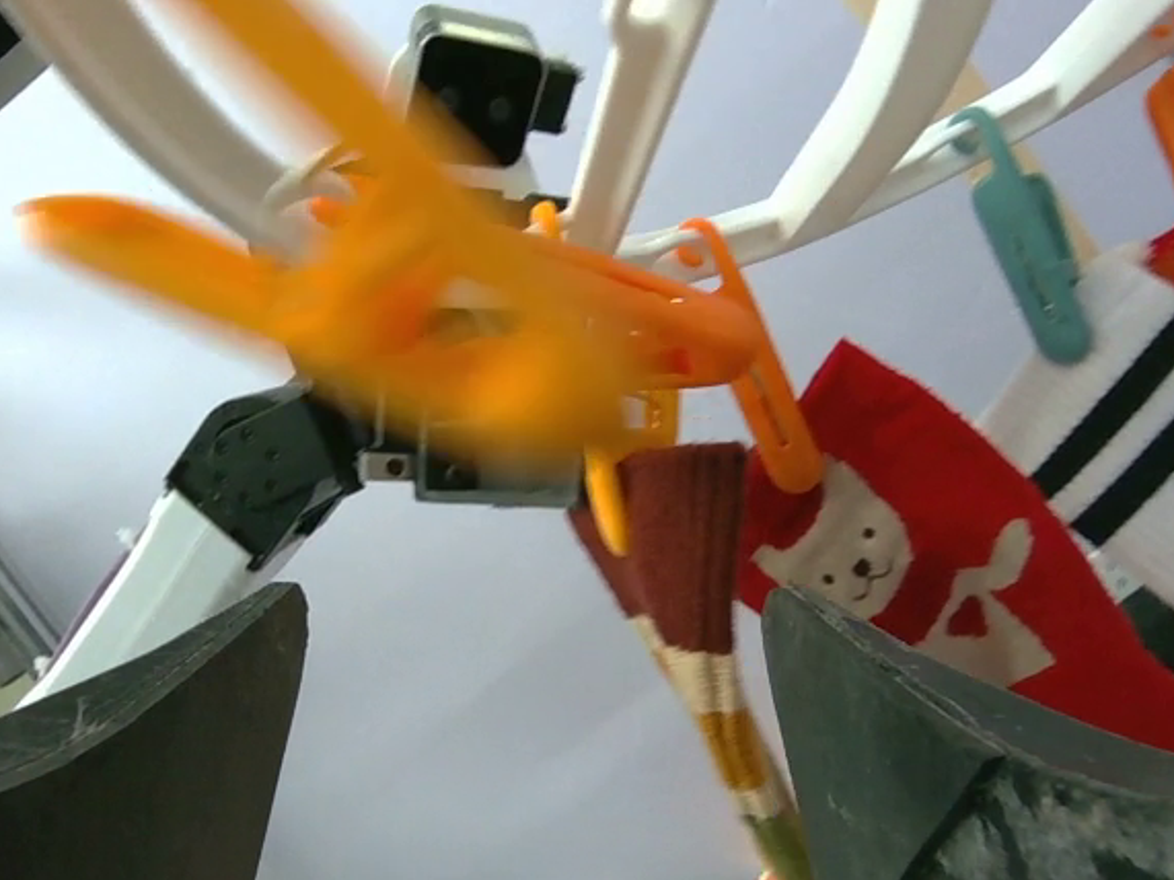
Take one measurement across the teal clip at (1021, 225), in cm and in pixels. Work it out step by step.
Actual size ≈ 7.9 cm
Opposite edges: (982, 107), (1068, 364)
Apparent size = √((1068 - 982)² + (364 - 107)²) = 271 px
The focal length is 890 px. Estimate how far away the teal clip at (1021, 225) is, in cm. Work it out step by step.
Depth = focal length · actual size / apparent size = 890 · 7.9 / 271 = 25.9 cm
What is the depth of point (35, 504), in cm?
78.1
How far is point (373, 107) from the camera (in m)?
0.118
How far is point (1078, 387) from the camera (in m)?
0.249
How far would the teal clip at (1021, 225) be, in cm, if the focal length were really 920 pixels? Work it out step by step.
Depth = focal length · actual size / apparent size = 920 · 7.9 / 271 = 26.8 cm
